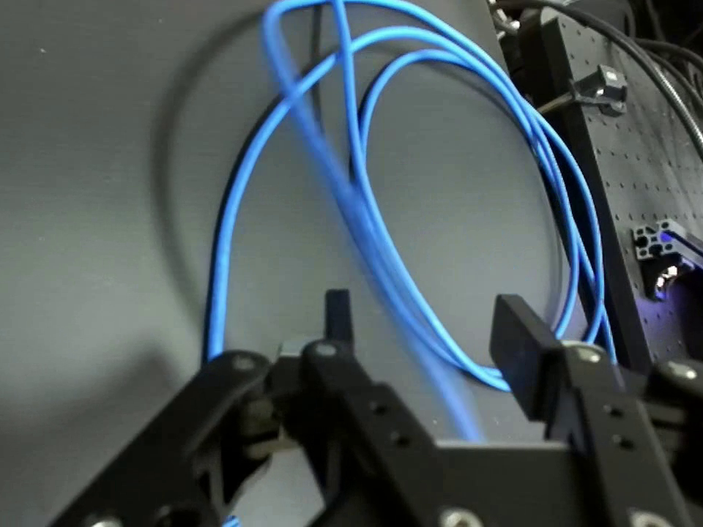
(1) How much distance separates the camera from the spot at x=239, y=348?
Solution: 8.8in.
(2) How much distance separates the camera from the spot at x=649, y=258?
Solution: 18.5in.
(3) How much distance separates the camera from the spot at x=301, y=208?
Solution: 10.3in.
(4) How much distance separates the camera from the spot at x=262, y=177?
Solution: 9.8in.
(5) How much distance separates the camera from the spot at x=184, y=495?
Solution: 3.2in.
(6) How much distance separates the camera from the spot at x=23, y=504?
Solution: 6.3in.
